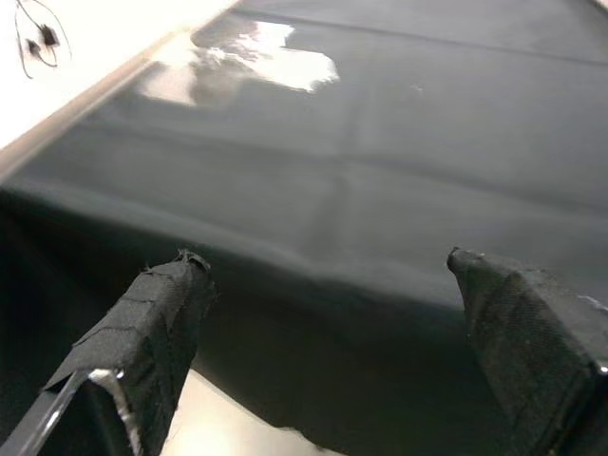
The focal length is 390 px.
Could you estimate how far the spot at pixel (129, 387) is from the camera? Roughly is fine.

About 6 centimetres.

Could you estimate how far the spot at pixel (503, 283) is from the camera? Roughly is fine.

About 8 centimetres.

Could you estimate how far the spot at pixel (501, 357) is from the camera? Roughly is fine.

About 8 centimetres.

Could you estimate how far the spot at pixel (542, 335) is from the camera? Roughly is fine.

About 7 centimetres.

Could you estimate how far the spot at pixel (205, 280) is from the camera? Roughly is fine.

About 10 centimetres.

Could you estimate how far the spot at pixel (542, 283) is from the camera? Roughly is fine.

About 7 centimetres.

